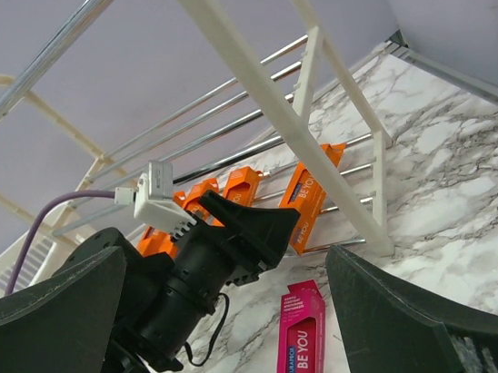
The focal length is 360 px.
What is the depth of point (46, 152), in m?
0.72
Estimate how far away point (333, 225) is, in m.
0.47
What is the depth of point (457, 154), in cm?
41.1
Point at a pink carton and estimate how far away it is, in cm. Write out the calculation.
Position in the image: (303, 311)
Endpoints: (278, 352), (322, 352)
Size in the image = 322 - 278 = 44 px
Actual size ~ 4.4 cm
Distance from the camera = focal length * actual size / size in the image = 360 * 4.4 / 44 = 36.0 cm
